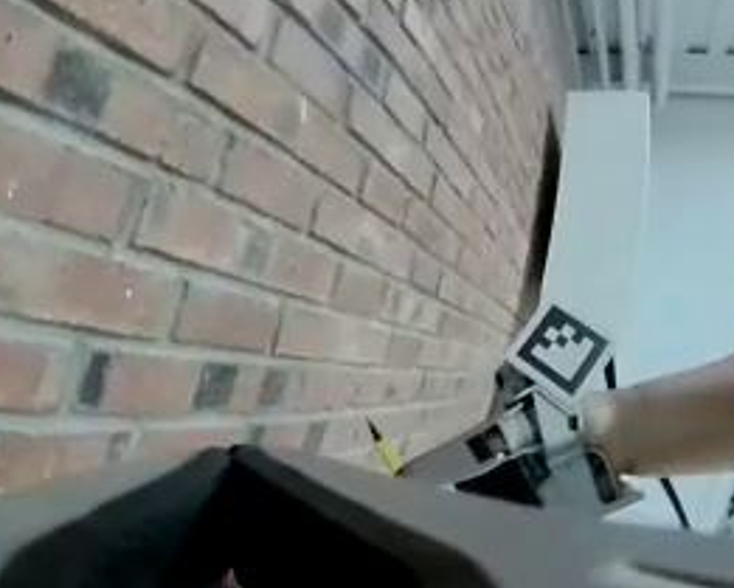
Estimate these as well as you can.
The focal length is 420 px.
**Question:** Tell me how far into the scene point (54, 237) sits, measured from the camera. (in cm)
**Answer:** ~19.5 cm

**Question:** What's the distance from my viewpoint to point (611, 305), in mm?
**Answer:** ~1198 mm

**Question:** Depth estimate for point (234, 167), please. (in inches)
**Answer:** ~11.9 in

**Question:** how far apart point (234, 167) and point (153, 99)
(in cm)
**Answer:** ~8.5 cm

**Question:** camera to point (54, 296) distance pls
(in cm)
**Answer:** ~20.2 cm

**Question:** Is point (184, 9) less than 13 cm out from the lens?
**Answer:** no

